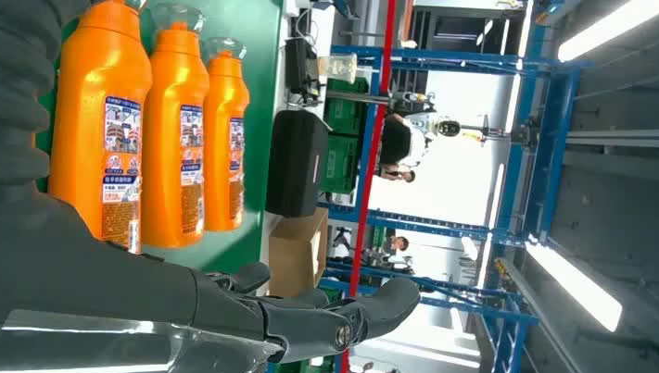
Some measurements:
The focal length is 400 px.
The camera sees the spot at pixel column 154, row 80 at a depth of 0.45 metres.
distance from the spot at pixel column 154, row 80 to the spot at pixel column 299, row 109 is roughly 0.53 metres
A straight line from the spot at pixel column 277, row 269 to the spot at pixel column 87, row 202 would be 0.79 metres long.
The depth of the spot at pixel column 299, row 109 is 0.96 metres.
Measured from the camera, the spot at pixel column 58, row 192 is 0.34 metres away.
